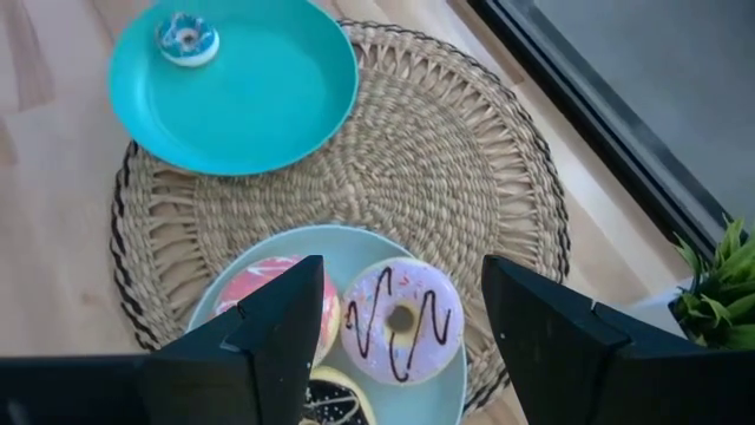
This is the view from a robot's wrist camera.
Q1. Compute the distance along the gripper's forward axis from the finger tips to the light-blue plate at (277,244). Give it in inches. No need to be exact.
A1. Roughly 6 in ahead of the tips.

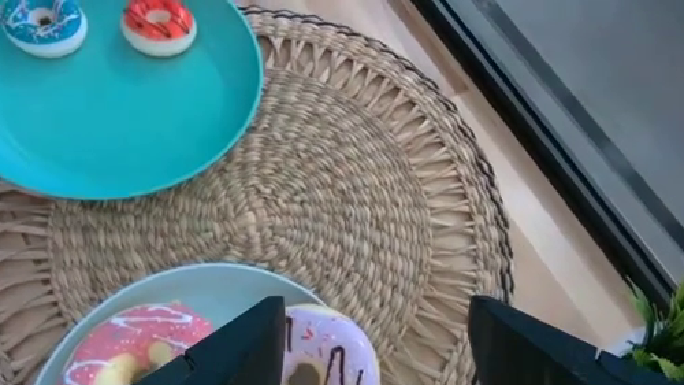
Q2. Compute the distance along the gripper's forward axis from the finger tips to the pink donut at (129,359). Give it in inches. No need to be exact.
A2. Roughly 4 in ahead of the tips.

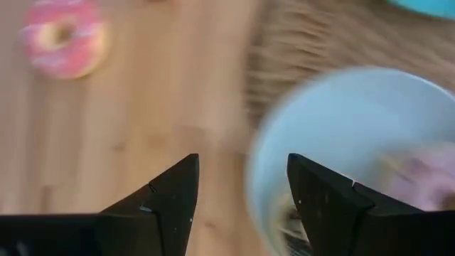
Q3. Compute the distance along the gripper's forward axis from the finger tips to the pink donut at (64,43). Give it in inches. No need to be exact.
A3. Roughly 7 in ahead of the tips.

